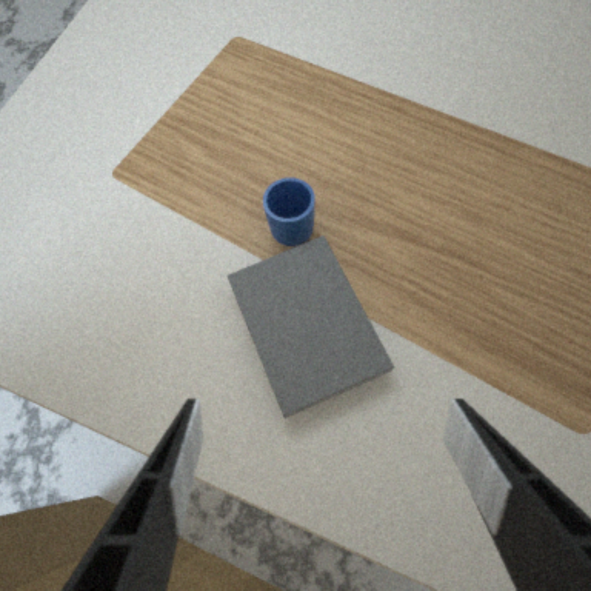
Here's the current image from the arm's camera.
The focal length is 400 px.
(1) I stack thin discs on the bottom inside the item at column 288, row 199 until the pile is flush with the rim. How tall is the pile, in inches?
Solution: 1.8 in
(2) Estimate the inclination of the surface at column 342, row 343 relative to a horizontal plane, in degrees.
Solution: 0 degrees
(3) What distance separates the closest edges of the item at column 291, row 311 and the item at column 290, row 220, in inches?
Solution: 0.4 in
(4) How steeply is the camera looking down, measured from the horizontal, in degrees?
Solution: 69 degrees
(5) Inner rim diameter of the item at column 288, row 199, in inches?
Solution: 1.5 in
